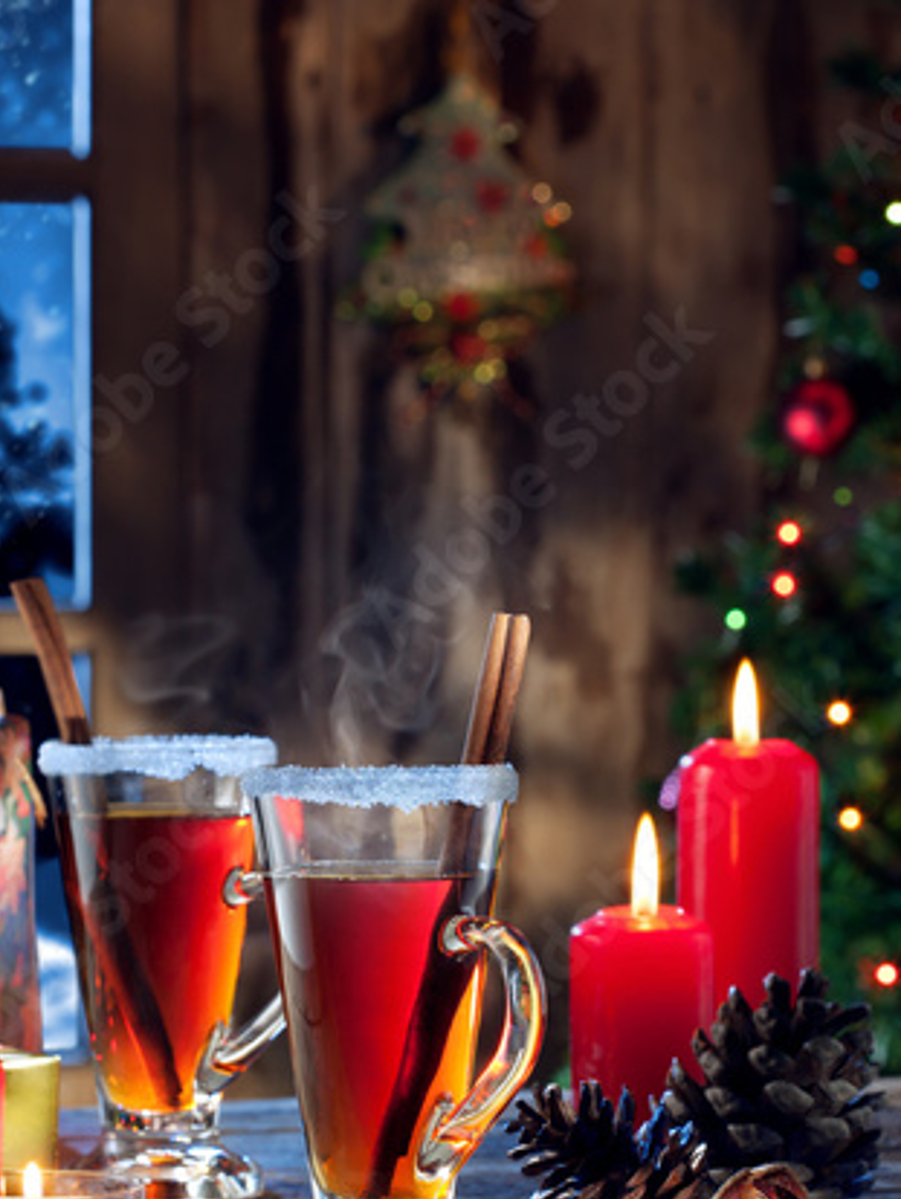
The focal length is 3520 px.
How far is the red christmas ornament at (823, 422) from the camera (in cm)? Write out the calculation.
Edges: (818, 378), (818, 457)
True span: about 5.3 cm
Span in pixels = 457 - 378 = 79 px
Depth = focal length * true span / span in pixels = 3520 * 5.3 / 79 = 236.2 cm
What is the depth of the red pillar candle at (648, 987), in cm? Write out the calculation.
Edges: (642, 815), (642, 1124)
True span: about 9.9 cm
Span in pixels = 1124 - 815 = 309 px
Depth = focal length * true span / span in pixels = 3520 * 9.9 / 309 = 112.8 cm
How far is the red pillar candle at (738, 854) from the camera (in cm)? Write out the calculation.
Edges: (749, 662), (749, 1004)
True span: about 11.5 cm
Span in pixels = 1004 - 662 = 342 px
Depth = focal length * true span / span in pixels = 3520 * 11.5 / 342 = 118.4 cm
